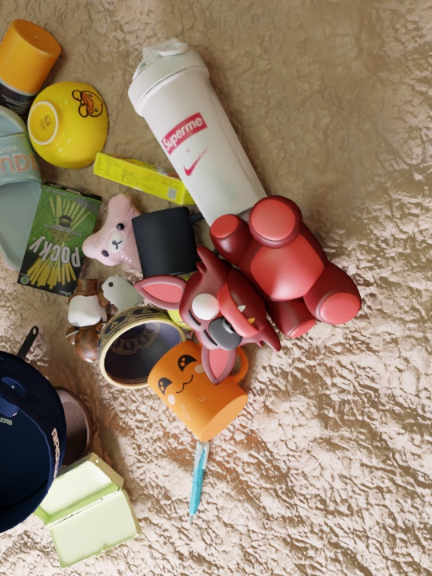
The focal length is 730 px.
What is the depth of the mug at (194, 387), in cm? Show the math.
Opposite edges: (174, 346), (238, 415)
True size: about 11.3 cm
Size in the image = sqrt((238 - 174)^2 + (415 - 346)^2) = 94 px
Distance = focal length * true size / size in the image = 730 * 11.3 / 94 = 87.8 cm
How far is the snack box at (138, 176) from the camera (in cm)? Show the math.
Opposite edges: (94, 163), (192, 198)
True size: about 13.0 cm
Size in the image = sqrt((192 - 94)^2 + (198 - 163)^2) = 104 px
Distance = focal length * true size / size in the image = 730 * 13.0 / 104 = 91.2 cm
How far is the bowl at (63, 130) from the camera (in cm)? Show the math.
Opposite edges: (67, 81), (67, 168)
True size: about 11.7 cm
Size in the image = 168 - 81 = 87 px
Distance = focal length * true size / size in the image = 730 * 11.7 / 87 = 98.2 cm
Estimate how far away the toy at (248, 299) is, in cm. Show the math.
Opposite edges: (207, 378), (346, 273)
True size: about 18.6 cm
Size in the image = sqrt((346 - 207)^2 + (378 - 273)^2) = 174 px
Distance = focal length * true size / size in the image = 730 * 18.6 / 174 = 78.0 cm
